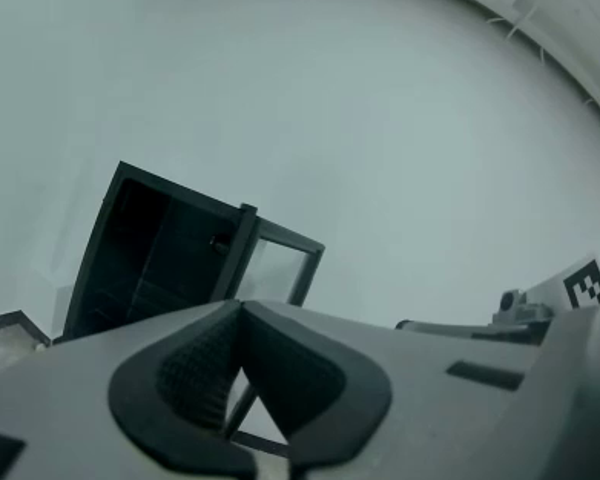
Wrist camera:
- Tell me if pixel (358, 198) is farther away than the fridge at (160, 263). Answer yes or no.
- yes
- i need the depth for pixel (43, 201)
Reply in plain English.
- Around 25.5 in.
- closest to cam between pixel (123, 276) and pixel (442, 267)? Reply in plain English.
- That's pixel (123, 276).
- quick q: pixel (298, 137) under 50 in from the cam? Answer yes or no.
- yes
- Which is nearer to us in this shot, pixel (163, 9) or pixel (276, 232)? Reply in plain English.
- Pixel (276, 232) is closer to the camera.
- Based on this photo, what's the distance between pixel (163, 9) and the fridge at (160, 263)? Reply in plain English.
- approx 54.9 in
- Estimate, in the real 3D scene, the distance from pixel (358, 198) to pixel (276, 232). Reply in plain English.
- Roughly 19.8 in in a straight line.
